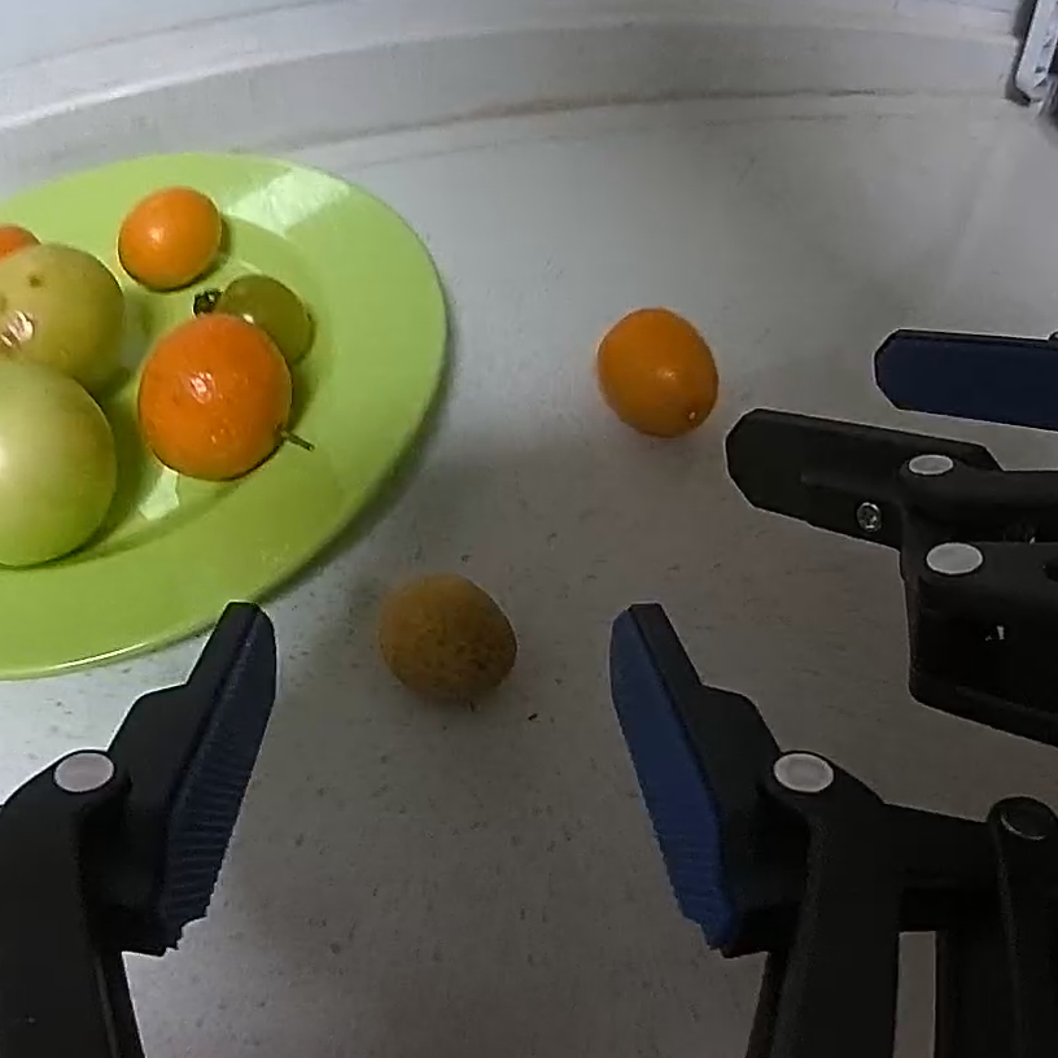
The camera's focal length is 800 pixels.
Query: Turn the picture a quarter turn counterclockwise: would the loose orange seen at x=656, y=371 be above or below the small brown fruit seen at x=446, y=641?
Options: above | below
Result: above
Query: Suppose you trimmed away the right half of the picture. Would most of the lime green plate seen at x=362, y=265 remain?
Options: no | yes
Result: yes
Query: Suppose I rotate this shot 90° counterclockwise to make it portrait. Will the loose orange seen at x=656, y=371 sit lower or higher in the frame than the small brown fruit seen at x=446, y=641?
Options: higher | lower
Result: higher
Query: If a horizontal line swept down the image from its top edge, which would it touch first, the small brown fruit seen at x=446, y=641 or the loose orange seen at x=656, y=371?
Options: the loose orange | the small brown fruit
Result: the loose orange
